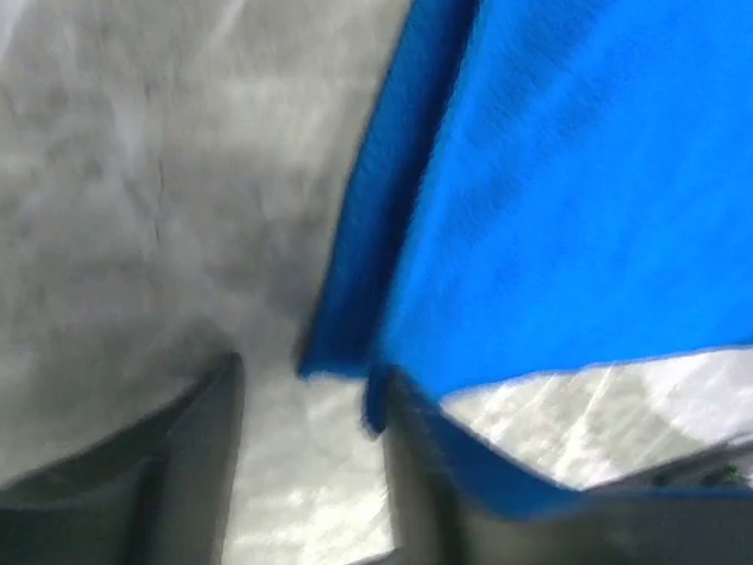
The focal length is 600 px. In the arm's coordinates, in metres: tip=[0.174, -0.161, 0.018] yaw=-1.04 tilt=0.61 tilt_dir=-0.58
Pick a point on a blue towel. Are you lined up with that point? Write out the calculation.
Blue towel: at (585, 186)
Where the gripper would land if lowered straight down: (287, 346)
Gap right in the image ≈ 0.095 m
Gap up in the image ≈ 0.028 m
Image right, in the arm's axes = (cos(yaw), sin(yaw)) = (cos(-1.04), sin(-1.04)) = (0.506, -0.862)
Image up, in the arm's axes = (-sin(yaw), cos(yaw)) = (0.862, 0.506)
Move = gap right · image right + gap up · image up = 0.095 · (0.506, -0.862) + 0.028 · (0.862, 0.506) = (0.072, -0.068) m
Target = tip + move = (0.174, -0.161) + (0.072, -0.068) = (0.246, -0.229) m
Length of the move = √(0.072² + (-0.068)²) = 0.099 m
Lined up (within 0.02 m)? 0.099 ≥ 0.02, so no
